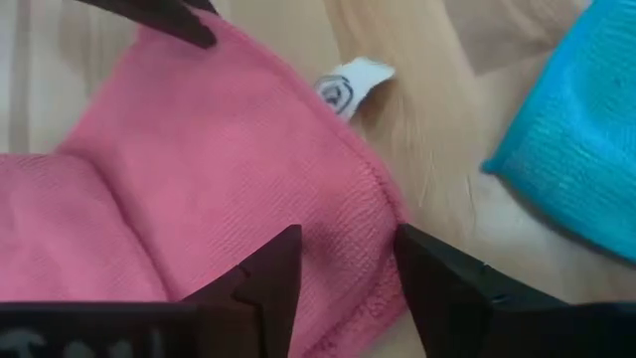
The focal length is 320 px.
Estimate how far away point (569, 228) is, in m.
0.094
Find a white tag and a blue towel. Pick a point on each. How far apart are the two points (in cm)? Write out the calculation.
White tag: pixel (343, 88), depth ≈ 11.7 cm
Blue towel: pixel (563, 158), depth ≈ 9.2 cm
Difference in the image plane ≈ 6.8 cm
Depth difference = 11.7 - 9.2 = 2.5 cm
Total distance = sqrt(difference in the image plane^2 + depth difference^2) = sqrt(6.8^2 + 2.5^2) = 7.2 cm
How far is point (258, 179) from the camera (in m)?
0.124
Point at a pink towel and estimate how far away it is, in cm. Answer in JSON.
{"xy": [209, 157], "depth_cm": 13.3}
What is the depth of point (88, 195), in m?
0.143
